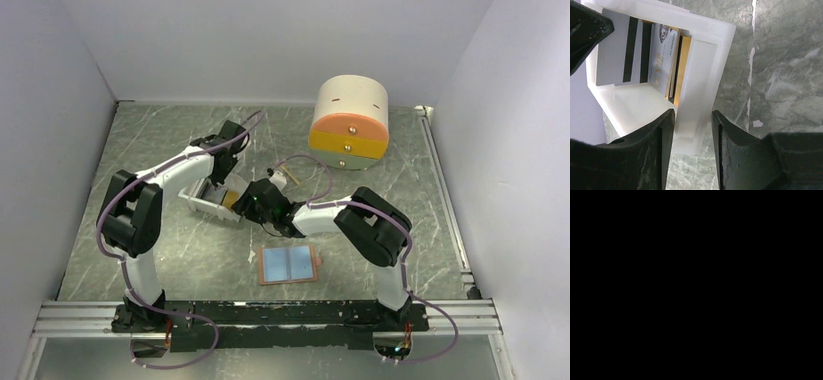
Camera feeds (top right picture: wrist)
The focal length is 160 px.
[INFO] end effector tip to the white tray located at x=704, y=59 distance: 53 mm.
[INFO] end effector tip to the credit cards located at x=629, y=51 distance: 117 mm.
